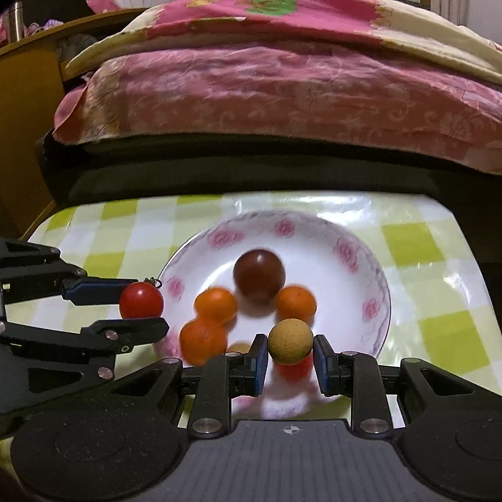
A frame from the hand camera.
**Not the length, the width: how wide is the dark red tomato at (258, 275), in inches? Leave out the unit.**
1.6

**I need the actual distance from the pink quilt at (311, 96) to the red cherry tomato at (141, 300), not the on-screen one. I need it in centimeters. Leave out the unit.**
24.9

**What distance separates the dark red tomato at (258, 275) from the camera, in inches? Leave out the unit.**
8.4

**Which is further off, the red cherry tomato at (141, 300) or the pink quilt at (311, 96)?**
pink quilt

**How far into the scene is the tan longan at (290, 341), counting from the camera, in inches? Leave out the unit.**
5.5

